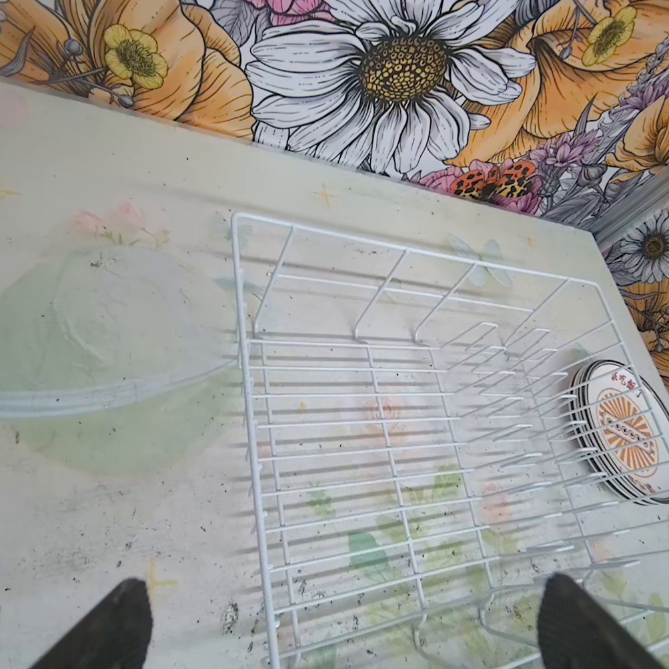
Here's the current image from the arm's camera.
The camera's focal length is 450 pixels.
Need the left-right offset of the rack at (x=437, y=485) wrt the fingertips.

right by 9.4 centimetres

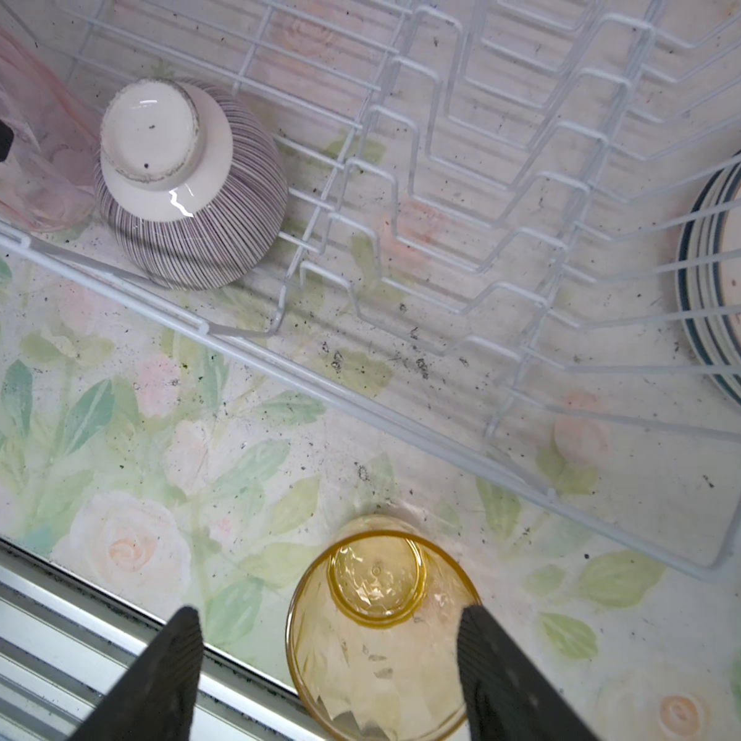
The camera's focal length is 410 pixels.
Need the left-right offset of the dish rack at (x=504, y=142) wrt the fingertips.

right by 11.8 centimetres

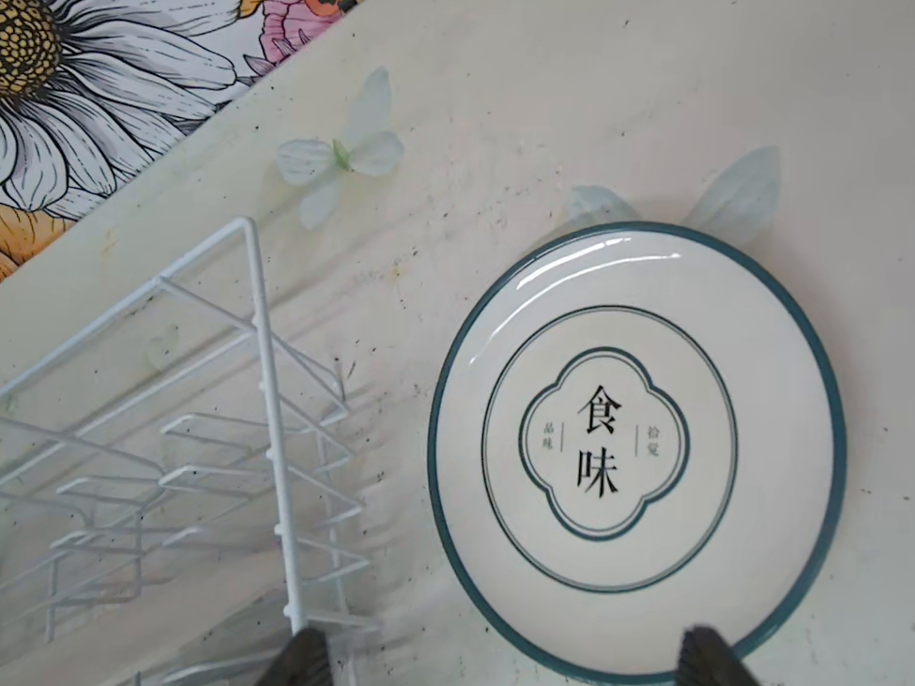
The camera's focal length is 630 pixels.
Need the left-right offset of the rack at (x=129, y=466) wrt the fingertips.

left by 25.5 centimetres

